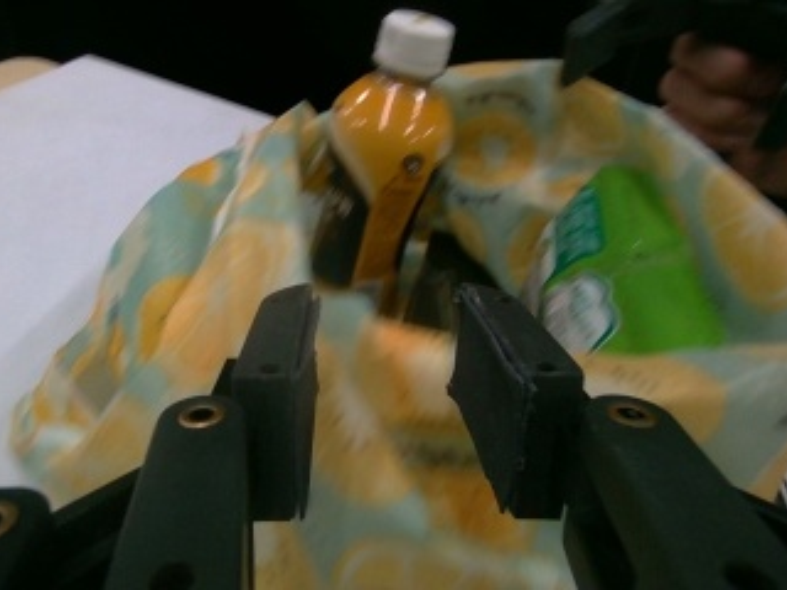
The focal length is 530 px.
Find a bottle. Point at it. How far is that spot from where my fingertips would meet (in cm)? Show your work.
Where the fingertips would meet: pixel (383, 325), depth ≈ 11.2 cm
Bottle: pixel (389, 124), depth ≈ 23.2 cm
Ahead = object depth − fingertip depth = 23.2 − 11.2 = 12.0 cm
Right of the fingertips ≈ 1.4 cm
Down from the fingertips ≈ -8.1 cm
Straight-line distance = √(ahead² + right² + down²) = √(12.0² + 1.4² + (-8.1)²) = 14.5 cm
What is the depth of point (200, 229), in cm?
19.9
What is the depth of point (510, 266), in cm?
26.9
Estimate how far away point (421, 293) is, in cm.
27.1
